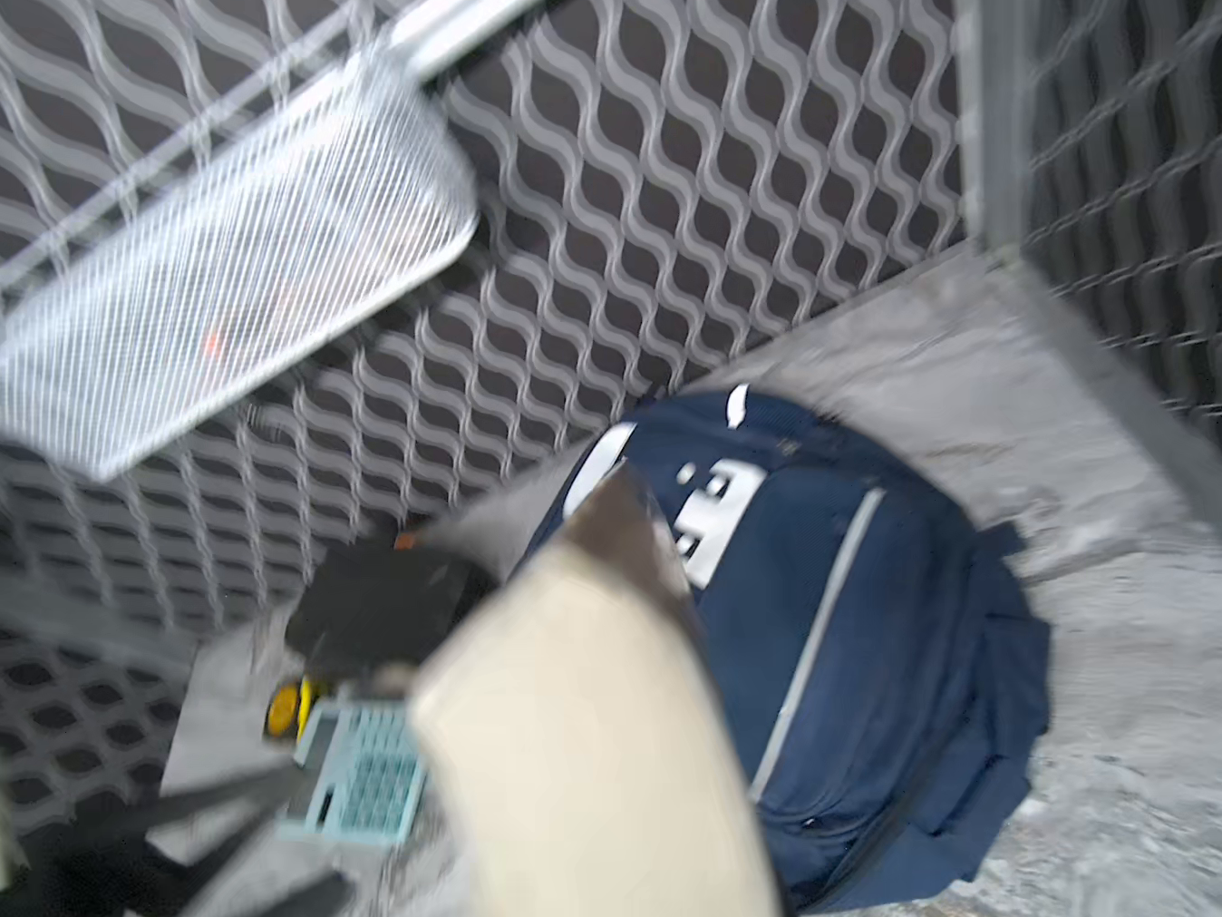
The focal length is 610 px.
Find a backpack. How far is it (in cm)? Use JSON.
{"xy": [875, 637], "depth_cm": 44.5}
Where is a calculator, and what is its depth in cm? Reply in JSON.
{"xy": [355, 799], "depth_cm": 59.8}
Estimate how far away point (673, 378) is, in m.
0.743
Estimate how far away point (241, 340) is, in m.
0.481
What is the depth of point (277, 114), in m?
0.462
